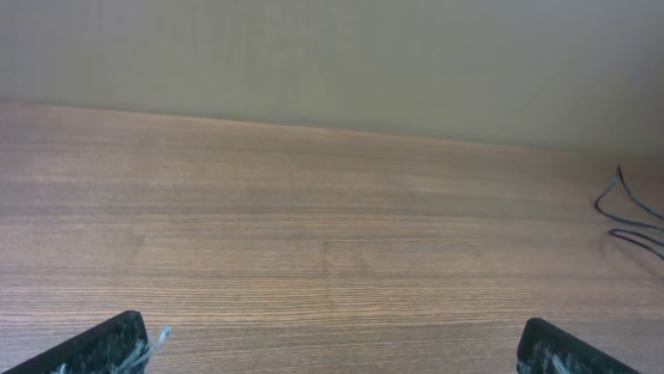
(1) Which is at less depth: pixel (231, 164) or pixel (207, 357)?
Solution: pixel (207, 357)
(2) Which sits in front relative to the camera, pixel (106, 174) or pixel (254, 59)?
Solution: pixel (106, 174)
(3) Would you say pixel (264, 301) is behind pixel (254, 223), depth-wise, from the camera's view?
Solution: No.
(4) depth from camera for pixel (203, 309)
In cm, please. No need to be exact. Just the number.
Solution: 29
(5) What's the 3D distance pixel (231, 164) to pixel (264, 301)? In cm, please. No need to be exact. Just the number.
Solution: 22
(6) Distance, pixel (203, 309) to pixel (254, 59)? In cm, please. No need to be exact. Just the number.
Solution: 39
